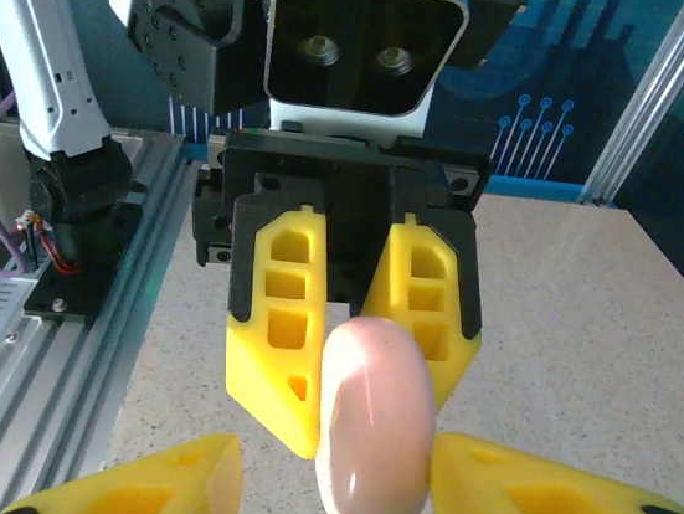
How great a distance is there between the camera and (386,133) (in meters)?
0.17

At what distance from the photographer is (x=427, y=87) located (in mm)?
125

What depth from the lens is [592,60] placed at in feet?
2.50

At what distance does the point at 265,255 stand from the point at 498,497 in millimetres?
84

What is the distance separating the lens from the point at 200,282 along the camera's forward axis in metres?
0.55

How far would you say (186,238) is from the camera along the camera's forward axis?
60.1 cm

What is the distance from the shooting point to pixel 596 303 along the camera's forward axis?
0.63 meters

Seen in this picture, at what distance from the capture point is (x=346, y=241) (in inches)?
6.85

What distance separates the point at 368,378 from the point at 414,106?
0.07 meters

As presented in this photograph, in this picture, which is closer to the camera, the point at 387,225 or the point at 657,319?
the point at 387,225

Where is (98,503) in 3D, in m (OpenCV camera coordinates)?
(-0.035, 0.035, 0.066)

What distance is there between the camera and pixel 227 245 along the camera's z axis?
0.589 ft

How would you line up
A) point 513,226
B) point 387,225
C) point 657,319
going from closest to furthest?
point 387,225
point 657,319
point 513,226

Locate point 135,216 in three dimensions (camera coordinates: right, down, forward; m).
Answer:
(-0.260, -0.051, 0.607)

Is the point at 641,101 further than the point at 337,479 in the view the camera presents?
Yes

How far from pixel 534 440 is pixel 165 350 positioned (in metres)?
0.36

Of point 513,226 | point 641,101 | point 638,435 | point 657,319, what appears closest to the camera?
point 638,435

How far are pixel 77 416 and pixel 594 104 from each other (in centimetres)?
84.7

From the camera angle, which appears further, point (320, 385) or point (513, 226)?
point (513, 226)

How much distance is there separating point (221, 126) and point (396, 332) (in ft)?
2.45

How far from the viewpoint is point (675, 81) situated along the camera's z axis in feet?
2.48

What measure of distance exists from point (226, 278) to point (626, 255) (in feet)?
1.90

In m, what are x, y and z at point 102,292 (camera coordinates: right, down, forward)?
(-0.252, 0.037, 0.501)
